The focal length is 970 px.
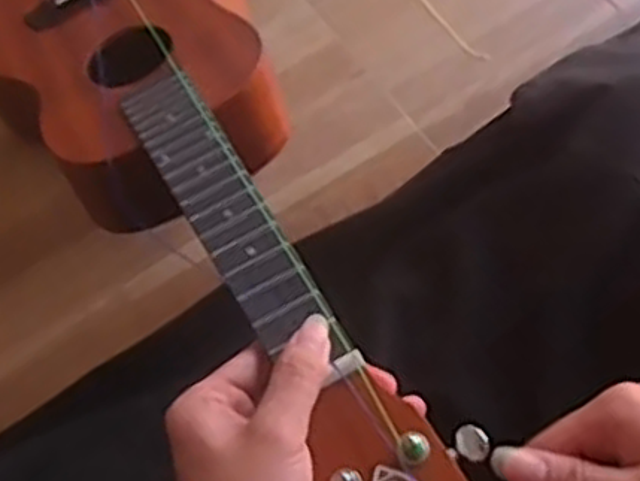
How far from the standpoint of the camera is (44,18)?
671 millimetres

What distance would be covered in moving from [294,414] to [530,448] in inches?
3.97

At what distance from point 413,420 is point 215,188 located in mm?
177

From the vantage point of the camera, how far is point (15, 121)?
711 mm

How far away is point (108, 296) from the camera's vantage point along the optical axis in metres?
0.68

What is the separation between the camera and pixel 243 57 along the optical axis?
23.33 inches

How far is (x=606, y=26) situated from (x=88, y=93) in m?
0.42

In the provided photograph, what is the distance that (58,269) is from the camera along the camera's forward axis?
0.69 metres

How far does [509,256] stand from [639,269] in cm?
6.6

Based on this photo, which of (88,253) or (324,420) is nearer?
(324,420)

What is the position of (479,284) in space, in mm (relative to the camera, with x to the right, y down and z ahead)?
(83, 23, 507)

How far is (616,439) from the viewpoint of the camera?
397mm

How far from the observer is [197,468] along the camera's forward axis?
0.40 m

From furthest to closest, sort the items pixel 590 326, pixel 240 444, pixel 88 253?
pixel 88 253 → pixel 590 326 → pixel 240 444

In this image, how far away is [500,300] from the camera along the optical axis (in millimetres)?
495

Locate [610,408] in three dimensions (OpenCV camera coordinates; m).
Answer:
(0.120, 0.070, 0.403)

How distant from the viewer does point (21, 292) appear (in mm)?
682

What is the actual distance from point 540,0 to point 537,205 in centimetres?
34.3

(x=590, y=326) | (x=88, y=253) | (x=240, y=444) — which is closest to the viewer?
(x=240, y=444)

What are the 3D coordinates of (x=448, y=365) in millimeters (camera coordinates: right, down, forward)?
(64, 63, 484)

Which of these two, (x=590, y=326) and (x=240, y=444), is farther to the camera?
(x=590, y=326)

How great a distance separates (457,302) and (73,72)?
11.62 inches
